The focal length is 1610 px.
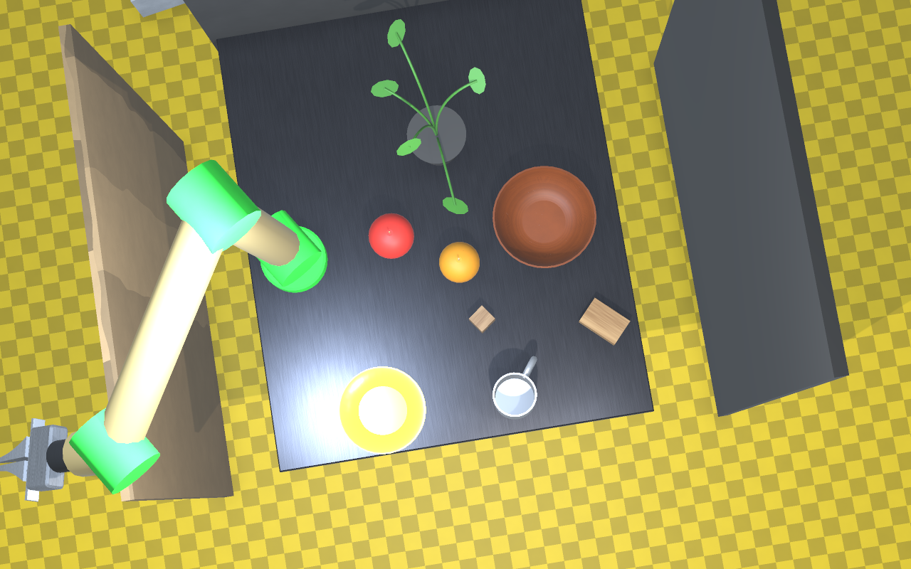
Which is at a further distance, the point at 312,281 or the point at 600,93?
the point at 600,93

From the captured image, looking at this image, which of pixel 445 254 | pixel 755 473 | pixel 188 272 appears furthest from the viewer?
pixel 755 473

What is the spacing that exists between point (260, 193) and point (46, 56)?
3.434ft

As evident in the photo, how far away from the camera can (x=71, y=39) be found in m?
2.565

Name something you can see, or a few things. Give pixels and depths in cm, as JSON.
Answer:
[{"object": "plate", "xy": [382, 410], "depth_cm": 261.1}, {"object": "mug", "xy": [515, 393], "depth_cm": 260.6}]

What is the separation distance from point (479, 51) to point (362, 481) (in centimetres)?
106.2

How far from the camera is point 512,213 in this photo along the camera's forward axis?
263.6 centimetres

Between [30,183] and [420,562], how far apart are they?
1.160m

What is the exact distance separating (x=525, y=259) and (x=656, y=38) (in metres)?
1.017

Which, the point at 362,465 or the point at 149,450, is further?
the point at 362,465

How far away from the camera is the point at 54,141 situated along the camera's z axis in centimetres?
345.6

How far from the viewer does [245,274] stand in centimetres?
340.5

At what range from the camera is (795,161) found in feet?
7.087

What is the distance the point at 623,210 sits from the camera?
339.3 centimetres

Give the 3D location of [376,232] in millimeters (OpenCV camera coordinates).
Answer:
(-127, -83, 2588)

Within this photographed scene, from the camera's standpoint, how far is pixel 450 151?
8.453ft

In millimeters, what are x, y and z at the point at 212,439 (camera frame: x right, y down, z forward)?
(-486, 309, 3209)

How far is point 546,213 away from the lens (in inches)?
103.99
